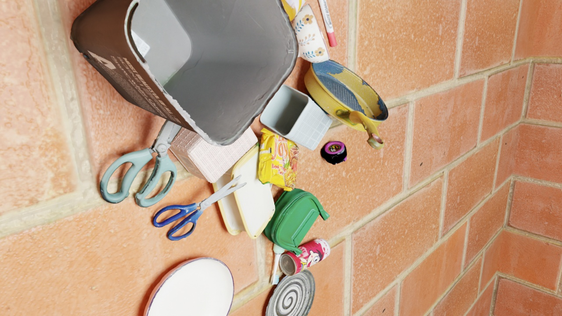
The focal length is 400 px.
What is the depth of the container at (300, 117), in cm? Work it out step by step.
Edges: (269, 100), (324, 135)
Physical size across the view ≈ 13.0 cm
Size in pixels = √((324 - 269)² + (135 - 100)²) = 65 px
Depth = focal length · physical size / size in pixels = 400 · 13.0 / 65 = 80.0 cm
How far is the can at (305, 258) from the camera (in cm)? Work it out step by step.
Edges: (280, 268), (329, 244)
Physical size across the view ≈ 13.1 cm
Size in pixels = √((329 - 280)² + (268 - 244)²) = 55 px
Depth = focal length · physical size / size in pixels = 400 · 13.1 / 55 = 95.3 cm
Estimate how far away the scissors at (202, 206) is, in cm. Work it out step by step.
Edges: (152, 223), (246, 183)
Physical size across the view ≈ 17.4 cm
Size in pixels = √((246 - 152)² + (223 - 183)²) = 102 px
Depth = focal length · physical size / size in pixels = 400 · 17.4 / 102 = 68.2 cm
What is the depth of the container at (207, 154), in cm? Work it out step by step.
Edges: (171, 142), (257, 141)
Physical size across the view ≈ 14.4 cm
Size in pixels = √((257 - 171)² + (142 - 141)²) = 86 px
Depth = focal length · physical size / size in pixels = 400 · 14.4 / 86 = 67.0 cm
